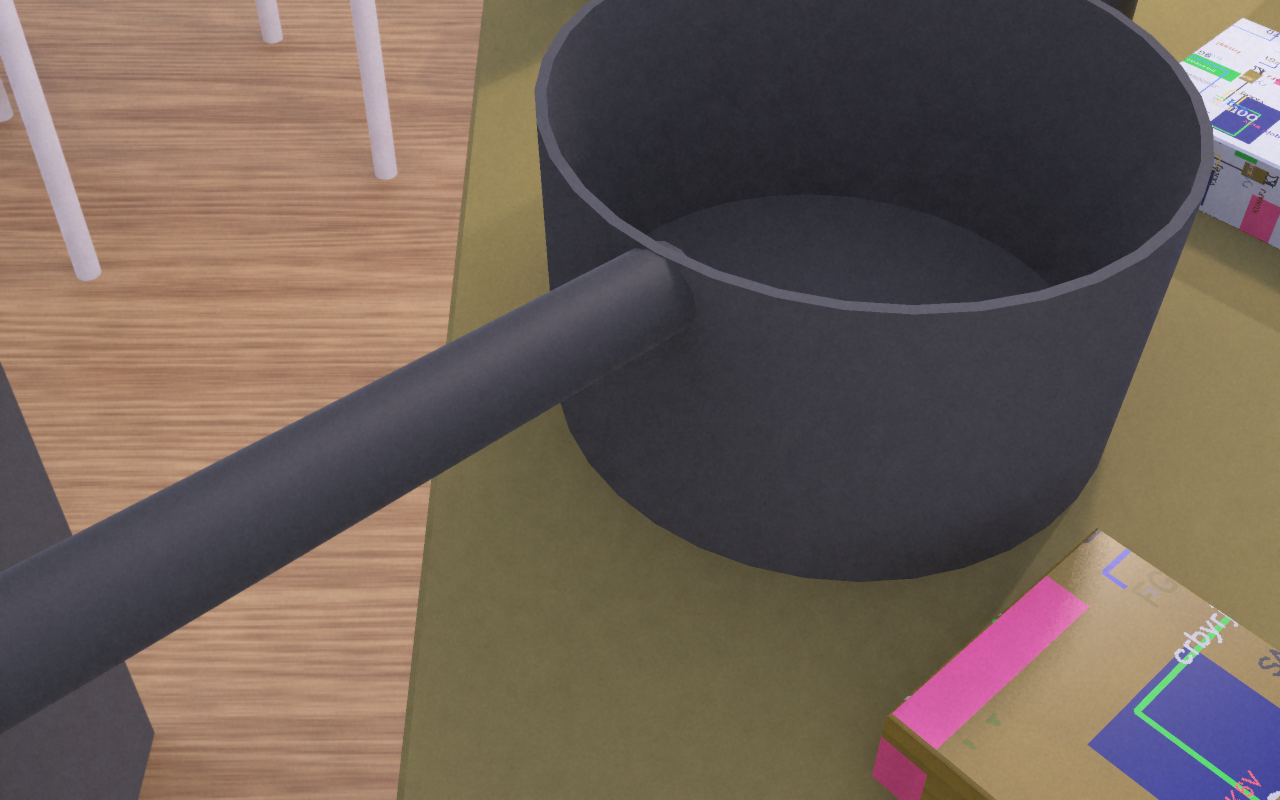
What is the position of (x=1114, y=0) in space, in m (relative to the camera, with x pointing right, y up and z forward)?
(0.172, 0.145, 0.523)

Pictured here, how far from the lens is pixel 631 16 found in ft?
1.35

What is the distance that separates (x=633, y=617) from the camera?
14.39 inches

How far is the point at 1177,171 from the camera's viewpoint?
0.37 metres

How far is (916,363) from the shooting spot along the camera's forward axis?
12.46 inches

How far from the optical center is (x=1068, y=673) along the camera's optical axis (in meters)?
0.32

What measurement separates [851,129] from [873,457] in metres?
0.16

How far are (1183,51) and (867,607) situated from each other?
1.020 ft

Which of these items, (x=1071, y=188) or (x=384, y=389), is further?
(x=1071, y=188)

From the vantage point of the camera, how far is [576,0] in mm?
584

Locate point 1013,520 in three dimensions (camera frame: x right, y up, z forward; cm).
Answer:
(9.7, -3.1, 37.2)

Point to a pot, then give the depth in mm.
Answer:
(744, 371), 329 mm

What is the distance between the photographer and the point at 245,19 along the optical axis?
2090 mm

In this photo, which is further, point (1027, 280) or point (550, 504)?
point (1027, 280)

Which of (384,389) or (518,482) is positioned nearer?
(384,389)

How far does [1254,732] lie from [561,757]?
154 millimetres

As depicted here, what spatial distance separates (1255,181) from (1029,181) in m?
0.08

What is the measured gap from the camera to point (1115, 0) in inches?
20.59
